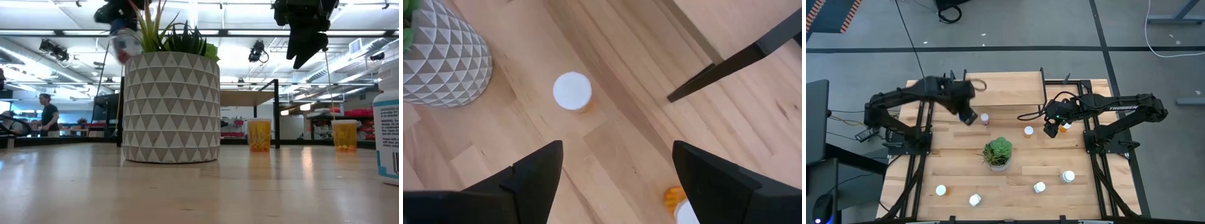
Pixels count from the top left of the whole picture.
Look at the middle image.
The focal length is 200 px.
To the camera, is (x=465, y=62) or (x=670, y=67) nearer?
(x=465, y=62)

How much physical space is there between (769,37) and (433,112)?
402mm

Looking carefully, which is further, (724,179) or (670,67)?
(670,67)

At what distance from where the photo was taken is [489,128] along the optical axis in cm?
30.1

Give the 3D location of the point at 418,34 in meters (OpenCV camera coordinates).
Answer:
(-0.169, -0.073, 0.187)

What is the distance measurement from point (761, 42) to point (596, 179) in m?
0.240

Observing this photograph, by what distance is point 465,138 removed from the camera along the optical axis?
300mm

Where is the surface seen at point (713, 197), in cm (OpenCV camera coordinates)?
(4.2, 3.2, 7.5)

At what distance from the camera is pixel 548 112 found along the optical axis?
0.301m

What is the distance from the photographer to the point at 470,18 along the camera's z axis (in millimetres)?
320

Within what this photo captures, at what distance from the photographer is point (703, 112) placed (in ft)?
0.966

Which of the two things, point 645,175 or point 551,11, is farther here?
point 551,11

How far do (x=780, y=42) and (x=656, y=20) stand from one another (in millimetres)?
218

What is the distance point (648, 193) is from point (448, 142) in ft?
0.992

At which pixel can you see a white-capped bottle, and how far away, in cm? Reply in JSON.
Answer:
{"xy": [573, 90], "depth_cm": 23.4}

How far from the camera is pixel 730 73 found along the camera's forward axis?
15.0cm

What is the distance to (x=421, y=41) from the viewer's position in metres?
0.189

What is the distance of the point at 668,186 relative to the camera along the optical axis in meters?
0.285
